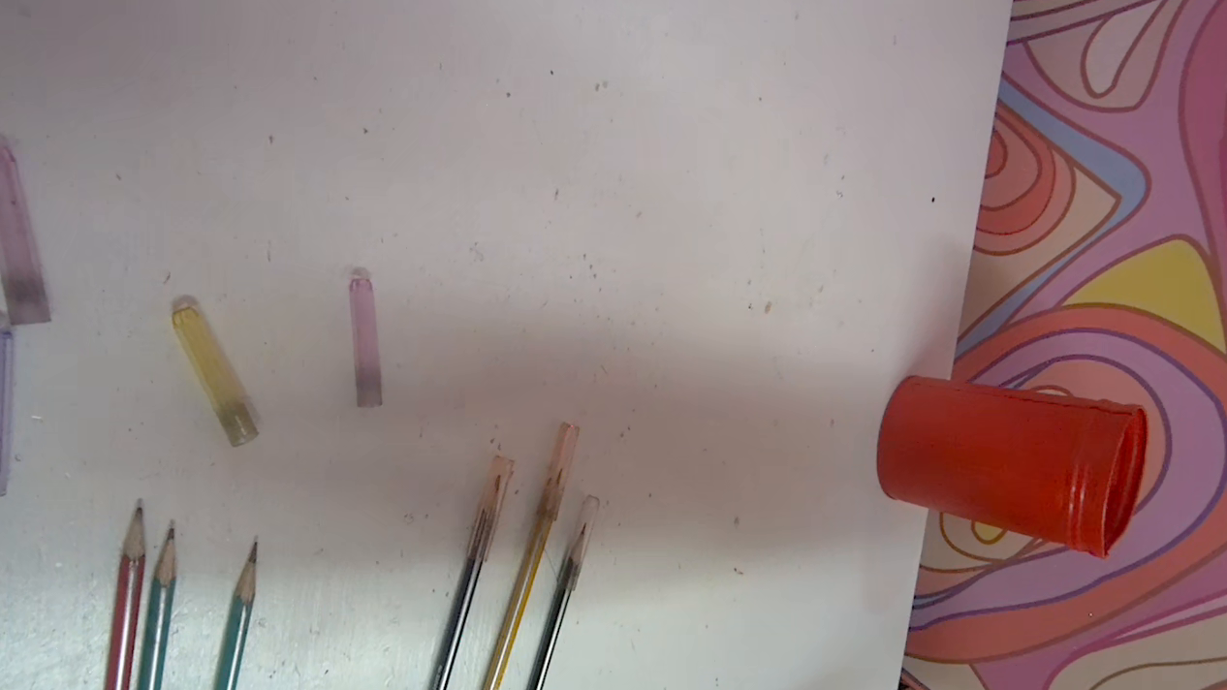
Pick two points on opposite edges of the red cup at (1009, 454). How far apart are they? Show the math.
Real size ≈ 9.6 cm
Opposite edges: (994, 524), (1024, 391)
Apparent size = √((1024 − 994)² + (524 − 391)²) = 136 px
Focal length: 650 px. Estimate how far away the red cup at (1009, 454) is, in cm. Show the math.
Distance from the camera = focal length × real size ÷ apparent size = 650 × 9.6 ÷ 136 = 45.9 cm
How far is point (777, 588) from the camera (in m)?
0.480
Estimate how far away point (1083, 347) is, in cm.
58.8
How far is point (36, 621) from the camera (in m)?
0.209
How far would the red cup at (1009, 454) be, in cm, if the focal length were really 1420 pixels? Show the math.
Distance from the camera = focal length × real size ÷ apparent size = 1420 × 9.6 ÷ 136 = 100.2 cm
